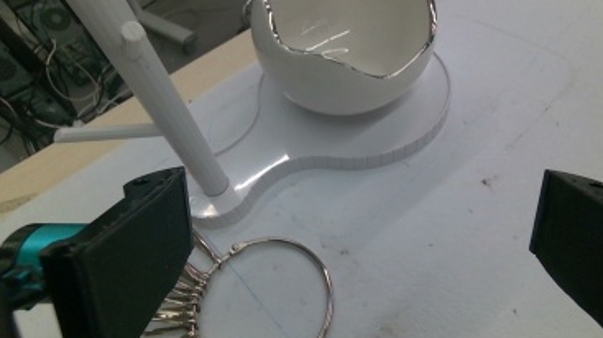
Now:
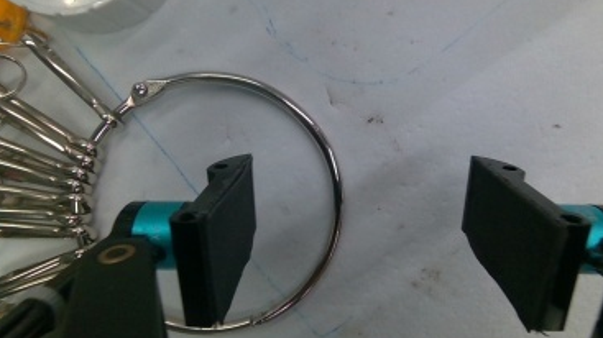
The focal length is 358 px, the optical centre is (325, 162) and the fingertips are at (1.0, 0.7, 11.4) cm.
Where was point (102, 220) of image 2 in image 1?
[203, 319]
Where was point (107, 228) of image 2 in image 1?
[205, 325]
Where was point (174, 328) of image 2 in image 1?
out of view
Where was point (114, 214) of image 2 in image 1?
[210, 316]
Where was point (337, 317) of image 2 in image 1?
out of view
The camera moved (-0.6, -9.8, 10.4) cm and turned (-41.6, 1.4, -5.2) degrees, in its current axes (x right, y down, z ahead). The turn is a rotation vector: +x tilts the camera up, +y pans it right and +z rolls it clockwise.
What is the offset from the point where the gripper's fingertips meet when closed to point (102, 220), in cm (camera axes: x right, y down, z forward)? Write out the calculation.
In image 1: (203, 319)
Lens distortion: small
Corrected for the turn = (203, 319) rotated by (41.6, -1.4, 5.2) degrees = (195, 35)
Parallax in y = 35 - 220 = -185 px
Pixels from centre = 35 - 162 = -127 px
Depth = (focal length * move down - pixels from centre * move ahead) / parallax = (358 * (-9.8) - (-127) * 10.4) / (-185) = (-3508.4 - (-1320.8)) / (-185) = -2187.6 / (-185) = 11.8 cm
Right of the camera = (x - centre x) * depth / focal length = (102 - 325) * 11.8 / 358 = -7.4 cm
Down from the camera = (y - centre y) * depth / focal length = (220 - 162) * 11.8 / 358 = 1.9 cm
From the fingertips = (right, down, depth) - fingertips = (-7.4, 1.9, 11.8) - (1.0, 0.7, 11.4) = (-8.4, 1.2, 0.4) cm
Would closing now pinch that exact spot? no
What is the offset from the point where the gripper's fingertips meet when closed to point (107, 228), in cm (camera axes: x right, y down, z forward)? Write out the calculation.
In image 1: (205, 325)
Lens distortion: small
Corrected for the turn = (205, 325) rotated by (41.6, -1.4, 5.2) degrees = (198, 40)
Parallax in y = 40 - 228 = -188 px
Pixels from centre = 40 - 162 = -122 px
Depth = (focal length * move down - pixels from centre * move ahead) / parallax = (358 * (-9.8) - (-122) * 10.4) / (-188) = (-3508.4 - (-1268.8)) / (-188) = -2239.6 / (-188) = 11.9 cm
Right of the camera = (x - centre x) * depth / focal length = (107 - 325) * 11.9 / 358 = -7.2 cm
Down from the camera = (y - centre y) * depth / focal length = (228 - 162) * 11.9 / 358 = 2.2 cm
From the fingertips = (right, down, depth) - fingertips = (-7.2, 2.2, 11.9) - (1.0, 0.7, 11.4) = (-8.2, 1.5, 0.5) cm
Would closing now pinch that exact spot? no
